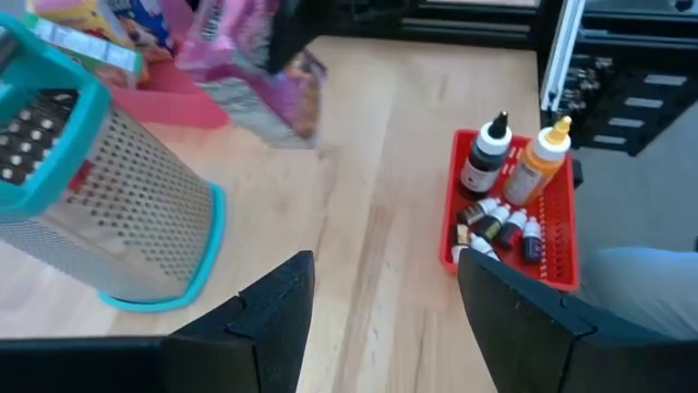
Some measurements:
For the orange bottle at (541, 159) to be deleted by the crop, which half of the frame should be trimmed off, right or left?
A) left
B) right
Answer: B) right
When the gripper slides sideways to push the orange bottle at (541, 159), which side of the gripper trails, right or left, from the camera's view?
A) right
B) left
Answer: B) left
